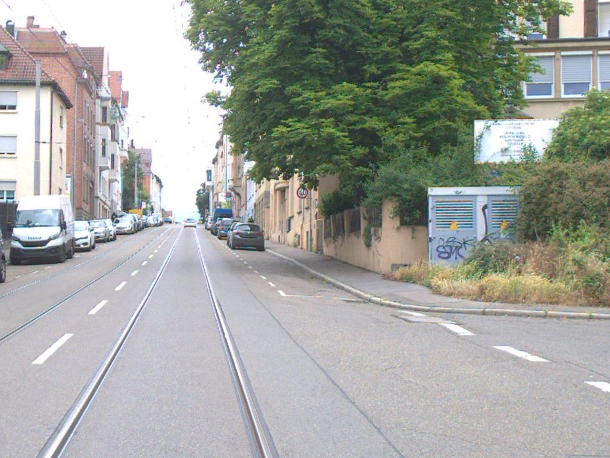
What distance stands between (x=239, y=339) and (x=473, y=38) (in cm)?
2381

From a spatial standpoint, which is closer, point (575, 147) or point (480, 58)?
point (575, 147)

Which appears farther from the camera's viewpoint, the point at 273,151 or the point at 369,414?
the point at 273,151

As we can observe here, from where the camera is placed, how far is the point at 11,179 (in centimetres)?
6140

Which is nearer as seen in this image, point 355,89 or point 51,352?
point 51,352

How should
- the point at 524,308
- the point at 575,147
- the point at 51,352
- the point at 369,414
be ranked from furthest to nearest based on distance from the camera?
the point at 575,147
the point at 524,308
the point at 51,352
the point at 369,414

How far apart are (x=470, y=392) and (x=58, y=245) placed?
1139 inches

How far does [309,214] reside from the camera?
157 feet

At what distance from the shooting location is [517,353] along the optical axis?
12.6 meters

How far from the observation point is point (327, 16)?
34.8 metres

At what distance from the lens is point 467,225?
26.6m

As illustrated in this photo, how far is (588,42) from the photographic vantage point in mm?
42922

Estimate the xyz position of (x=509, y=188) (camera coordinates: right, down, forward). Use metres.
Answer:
(5.47, -1.05, 26.47)

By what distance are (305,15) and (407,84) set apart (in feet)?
13.0

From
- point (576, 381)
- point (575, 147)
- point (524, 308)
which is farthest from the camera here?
point (575, 147)

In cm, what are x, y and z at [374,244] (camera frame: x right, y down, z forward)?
(218, 47, 3057)

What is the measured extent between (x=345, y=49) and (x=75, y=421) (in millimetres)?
31243

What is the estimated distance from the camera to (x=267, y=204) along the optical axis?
72.7 metres

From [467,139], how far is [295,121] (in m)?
7.68

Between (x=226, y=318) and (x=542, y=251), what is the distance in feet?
32.0

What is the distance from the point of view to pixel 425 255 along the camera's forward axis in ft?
94.6

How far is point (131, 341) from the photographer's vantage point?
1307 cm

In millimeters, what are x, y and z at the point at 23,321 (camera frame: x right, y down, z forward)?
(-4533, 1416, 15187)
